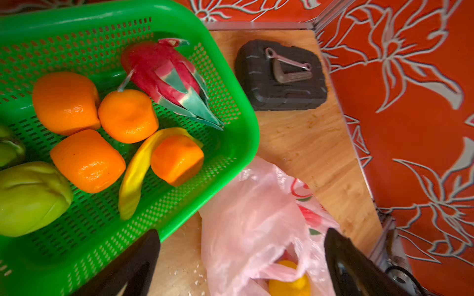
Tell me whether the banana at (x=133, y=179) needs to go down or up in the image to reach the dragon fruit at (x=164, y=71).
up
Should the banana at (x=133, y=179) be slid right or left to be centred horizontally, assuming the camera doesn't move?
right
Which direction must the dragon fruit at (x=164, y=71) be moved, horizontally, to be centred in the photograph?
right
